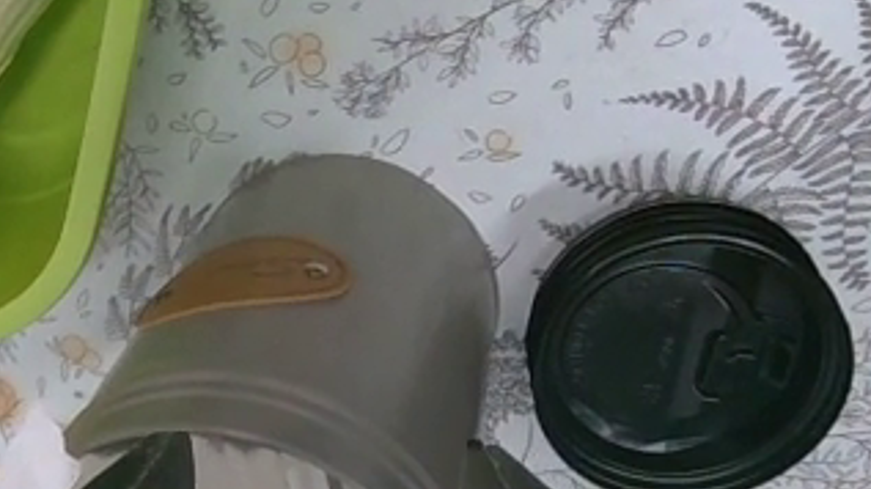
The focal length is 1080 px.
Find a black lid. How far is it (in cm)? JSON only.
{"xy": [688, 347], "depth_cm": 32.4}
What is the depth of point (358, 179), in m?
0.333
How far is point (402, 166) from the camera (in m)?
0.347
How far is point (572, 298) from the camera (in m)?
0.316
